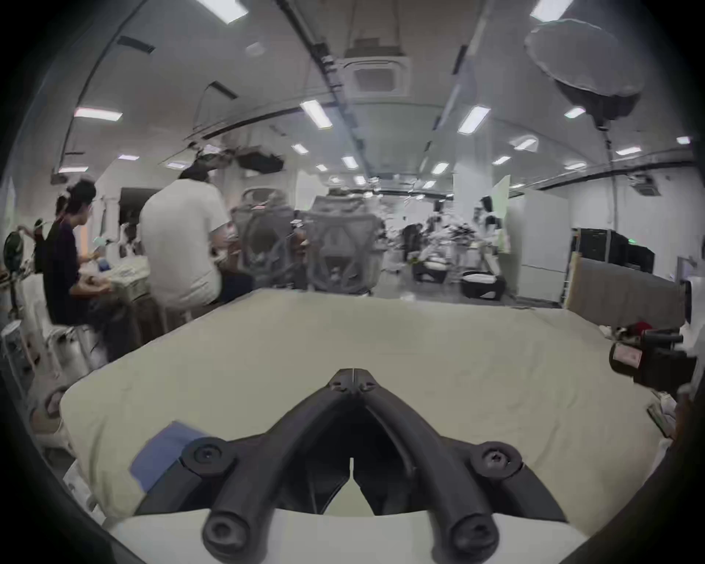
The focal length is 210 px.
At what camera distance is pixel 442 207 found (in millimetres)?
3553

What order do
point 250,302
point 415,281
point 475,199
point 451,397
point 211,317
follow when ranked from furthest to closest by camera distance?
1. point 475,199
2. point 415,281
3. point 250,302
4. point 211,317
5. point 451,397

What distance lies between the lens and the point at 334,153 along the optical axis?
6.653m

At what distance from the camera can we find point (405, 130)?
579.2 centimetres

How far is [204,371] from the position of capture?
40.7 cm

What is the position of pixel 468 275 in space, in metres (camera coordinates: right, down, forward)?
(1.743, -0.102, 2.850)

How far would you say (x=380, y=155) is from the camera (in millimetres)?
7119

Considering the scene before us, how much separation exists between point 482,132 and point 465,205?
95.97 inches

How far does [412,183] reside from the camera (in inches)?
285.16

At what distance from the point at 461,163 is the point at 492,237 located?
3791 mm

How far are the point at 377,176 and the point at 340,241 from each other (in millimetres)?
7496

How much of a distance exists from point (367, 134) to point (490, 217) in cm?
596.2

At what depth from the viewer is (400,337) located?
0.668m

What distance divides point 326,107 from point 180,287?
4.609 metres

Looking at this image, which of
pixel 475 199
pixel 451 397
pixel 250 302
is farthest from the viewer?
pixel 475 199

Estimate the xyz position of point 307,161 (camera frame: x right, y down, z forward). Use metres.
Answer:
(-1.713, -4.539, 6.833)

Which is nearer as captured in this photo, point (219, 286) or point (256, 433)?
point (256, 433)

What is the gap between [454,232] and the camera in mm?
3199

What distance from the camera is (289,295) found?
1.049 metres

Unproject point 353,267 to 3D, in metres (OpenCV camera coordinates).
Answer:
(-0.001, -0.104, 1.420)

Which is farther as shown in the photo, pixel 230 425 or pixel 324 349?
pixel 324 349

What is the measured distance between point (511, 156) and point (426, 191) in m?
3.563

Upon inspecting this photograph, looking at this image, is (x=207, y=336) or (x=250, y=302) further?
(x=250, y=302)
